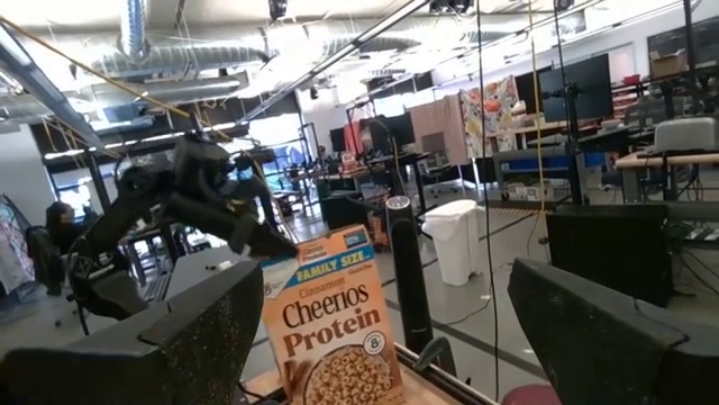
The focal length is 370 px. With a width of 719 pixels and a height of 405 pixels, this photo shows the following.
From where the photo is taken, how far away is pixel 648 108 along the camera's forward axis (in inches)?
107.64

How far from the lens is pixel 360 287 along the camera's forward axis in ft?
2.059

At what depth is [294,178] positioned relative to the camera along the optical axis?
5335 mm

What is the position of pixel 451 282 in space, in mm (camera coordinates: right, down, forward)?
(802, 655, 3121)

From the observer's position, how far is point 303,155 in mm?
5372

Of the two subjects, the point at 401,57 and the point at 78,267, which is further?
the point at 401,57

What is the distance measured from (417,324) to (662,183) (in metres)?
1.884

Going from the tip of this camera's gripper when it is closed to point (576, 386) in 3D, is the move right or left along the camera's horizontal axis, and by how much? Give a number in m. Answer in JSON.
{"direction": "right", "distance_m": 0.038}

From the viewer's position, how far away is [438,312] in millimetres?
2687

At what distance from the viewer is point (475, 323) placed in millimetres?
2429

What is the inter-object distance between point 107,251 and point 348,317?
464 mm

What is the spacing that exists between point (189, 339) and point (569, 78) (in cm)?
320.7

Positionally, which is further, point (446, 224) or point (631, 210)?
point (446, 224)

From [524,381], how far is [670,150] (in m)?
1.615

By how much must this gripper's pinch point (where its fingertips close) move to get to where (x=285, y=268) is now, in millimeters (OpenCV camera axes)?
(-124, 80, 474)

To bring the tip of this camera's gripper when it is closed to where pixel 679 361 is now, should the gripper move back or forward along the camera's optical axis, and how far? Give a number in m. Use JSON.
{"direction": "back", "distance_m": 0.051}

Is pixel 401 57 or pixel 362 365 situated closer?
pixel 362 365

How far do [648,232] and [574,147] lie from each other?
2.810ft

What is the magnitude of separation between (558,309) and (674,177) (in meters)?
3.040

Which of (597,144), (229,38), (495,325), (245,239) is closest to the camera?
(245,239)

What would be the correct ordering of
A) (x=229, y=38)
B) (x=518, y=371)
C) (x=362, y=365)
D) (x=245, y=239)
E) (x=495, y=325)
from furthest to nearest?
(x=229, y=38) → (x=495, y=325) → (x=518, y=371) → (x=362, y=365) → (x=245, y=239)

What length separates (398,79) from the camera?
5338 millimetres

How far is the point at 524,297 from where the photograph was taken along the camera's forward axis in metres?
0.099

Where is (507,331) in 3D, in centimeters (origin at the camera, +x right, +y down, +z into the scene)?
(93.4, 77.7, 226.2)

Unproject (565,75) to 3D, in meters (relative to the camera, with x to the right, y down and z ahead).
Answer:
(1.547, -0.966, 2.689)

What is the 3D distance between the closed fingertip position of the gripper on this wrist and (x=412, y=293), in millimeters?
1729

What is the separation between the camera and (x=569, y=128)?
267.3cm
